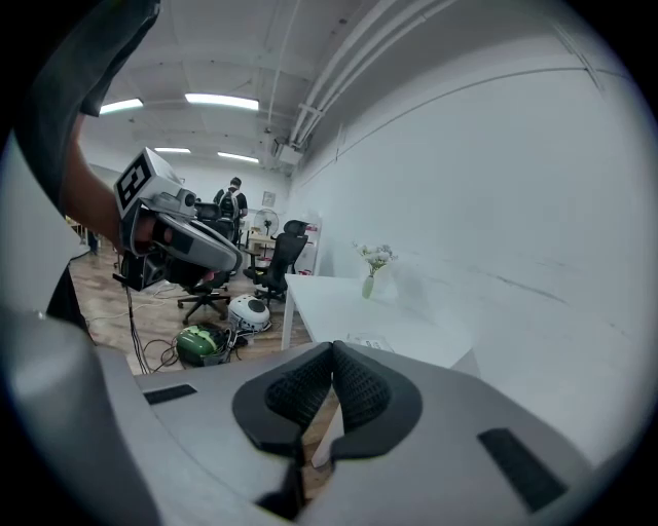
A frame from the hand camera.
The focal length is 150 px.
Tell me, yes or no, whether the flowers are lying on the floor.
No, the flowers are in a vase on the white table.
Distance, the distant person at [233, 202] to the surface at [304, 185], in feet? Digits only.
6.3
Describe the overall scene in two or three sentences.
A wide fisheye view shows a bright indoor workspace with white walls, ceiling lights and a wooden-look floor. A white table with a vase of flowers stands along the right wall, while black office chairs and a green and a white helmet-like object are further back. On the left, an arm reaches in with a handheld device bearing a black-and-white marker, and another person stands in the background.
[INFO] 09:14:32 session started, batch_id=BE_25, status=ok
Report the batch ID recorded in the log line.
The batch ID is BE_25.
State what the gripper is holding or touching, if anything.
Nothing
